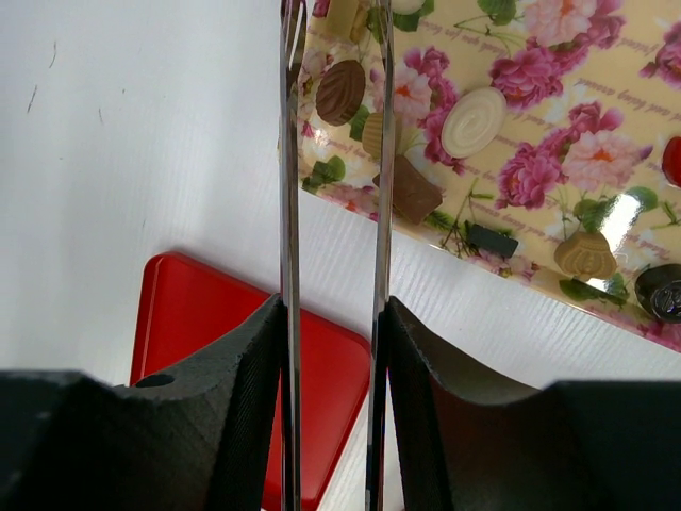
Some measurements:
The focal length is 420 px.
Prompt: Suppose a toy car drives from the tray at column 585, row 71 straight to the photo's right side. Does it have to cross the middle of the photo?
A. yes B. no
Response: B.

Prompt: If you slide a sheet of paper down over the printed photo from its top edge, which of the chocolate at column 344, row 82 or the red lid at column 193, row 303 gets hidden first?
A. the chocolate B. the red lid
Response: A.

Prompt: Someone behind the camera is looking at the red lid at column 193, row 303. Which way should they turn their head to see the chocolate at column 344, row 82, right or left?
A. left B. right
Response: B.

